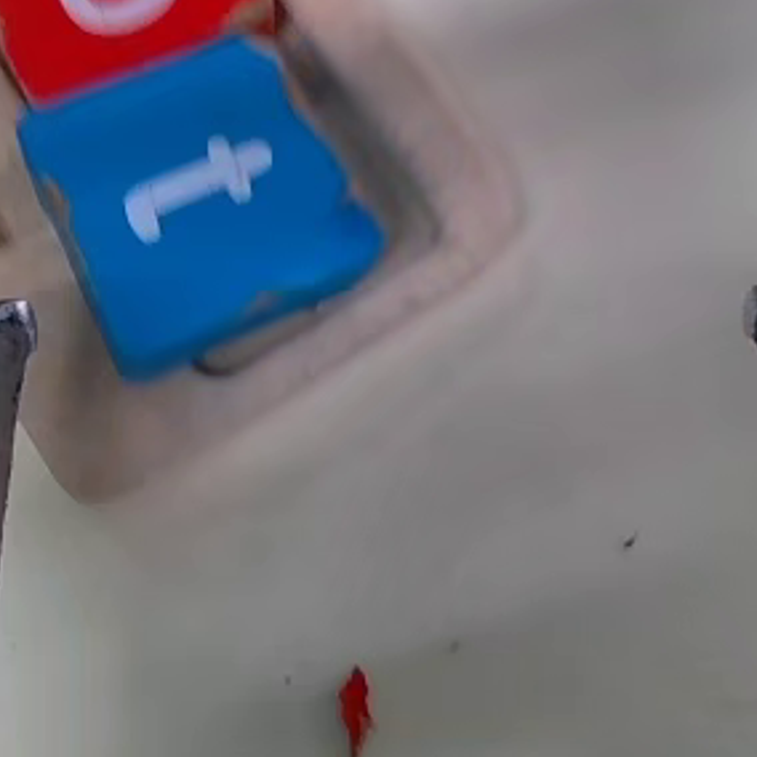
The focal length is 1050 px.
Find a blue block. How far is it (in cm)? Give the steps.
Position in the image: (203, 209)
Endpoints: (145, 70), (261, 325)
Size in the image = √((261 − 145)² + (325 − 70)²) = 280 px
True size ≈ 3.1 cm
Distance from the camera = focal length × true size ÷ size in the image = 1050 × 3.1 ÷ 280 = 11.6 cm
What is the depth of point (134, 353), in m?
0.107
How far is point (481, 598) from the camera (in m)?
0.115
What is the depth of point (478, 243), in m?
0.127
